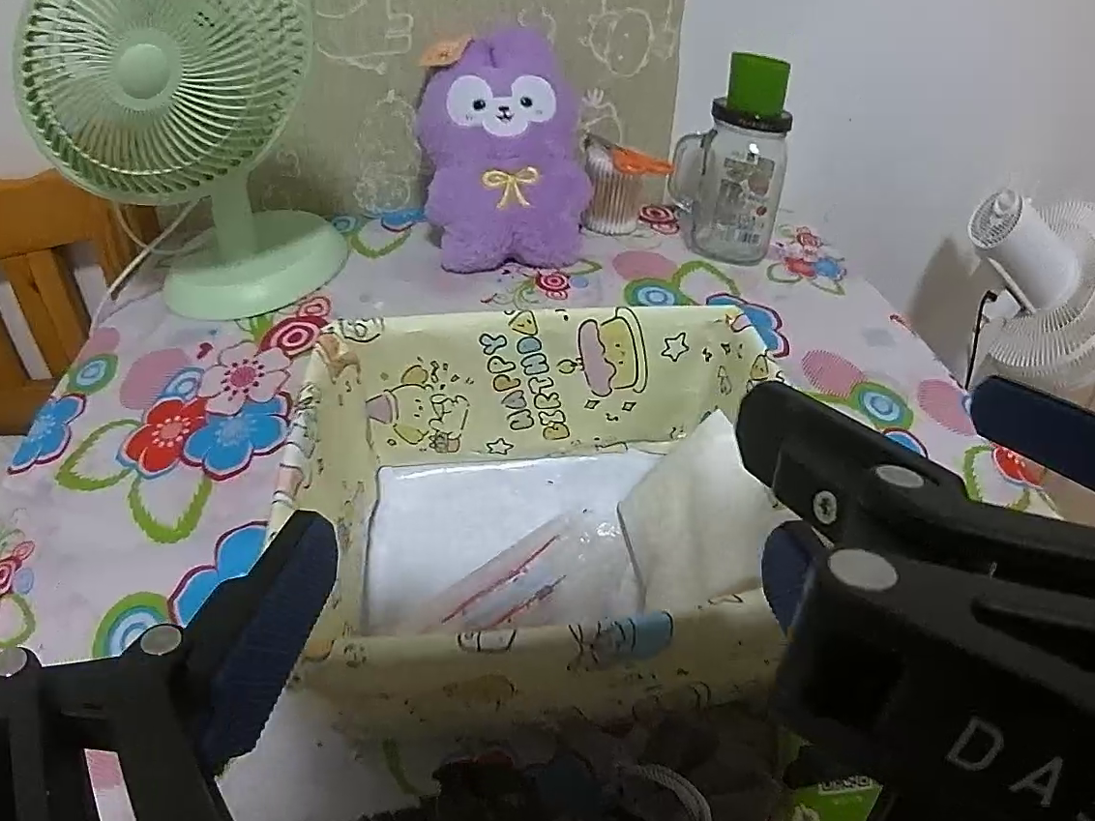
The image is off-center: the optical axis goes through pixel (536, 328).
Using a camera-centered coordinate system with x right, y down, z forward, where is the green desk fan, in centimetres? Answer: (-22.6, -17.0, 26.8)
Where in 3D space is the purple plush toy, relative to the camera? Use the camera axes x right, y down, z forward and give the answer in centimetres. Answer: (-3.2, -16.0, 45.5)
